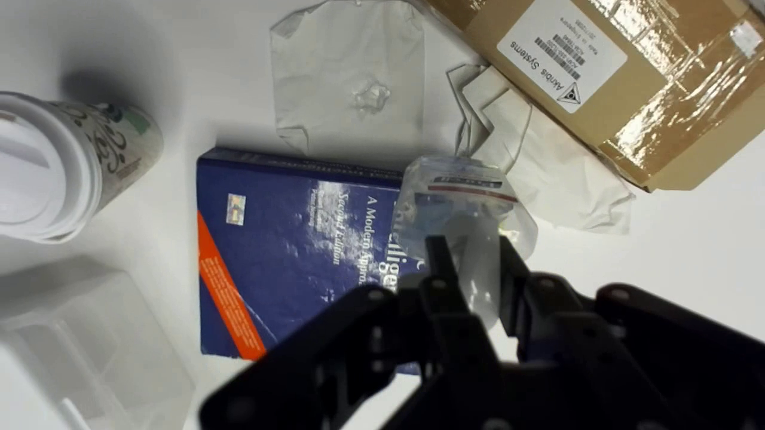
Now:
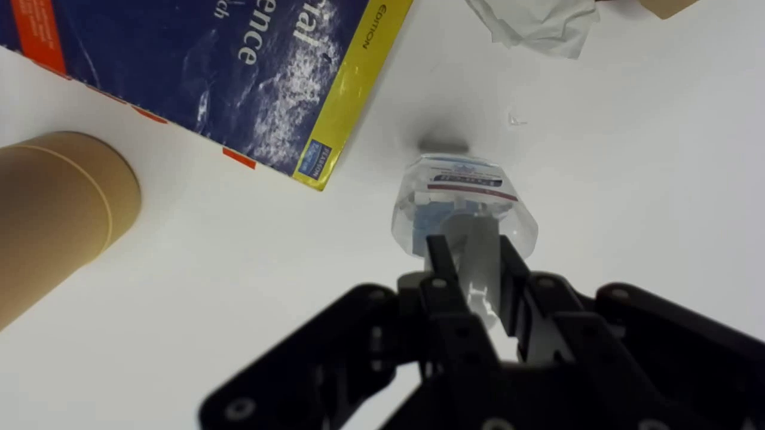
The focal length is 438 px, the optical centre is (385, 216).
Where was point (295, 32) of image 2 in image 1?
hidden
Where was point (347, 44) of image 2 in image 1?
hidden
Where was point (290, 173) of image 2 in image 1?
hidden
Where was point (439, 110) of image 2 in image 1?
hidden
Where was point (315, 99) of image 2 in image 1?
hidden
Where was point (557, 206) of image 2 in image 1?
hidden
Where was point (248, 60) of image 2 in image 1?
hidden
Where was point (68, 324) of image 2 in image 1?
out of view
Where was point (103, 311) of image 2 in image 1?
out of view
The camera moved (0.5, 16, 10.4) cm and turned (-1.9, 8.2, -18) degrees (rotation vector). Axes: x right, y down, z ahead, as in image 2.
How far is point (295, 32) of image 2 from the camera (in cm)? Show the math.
In image 1: hidden, so can't triangulate
Depth by eye ≈ 26.4 cm
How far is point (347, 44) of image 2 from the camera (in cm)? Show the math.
In image 1: hidden, so can't triangulate
Depth by eye ≈ 26.6 cm
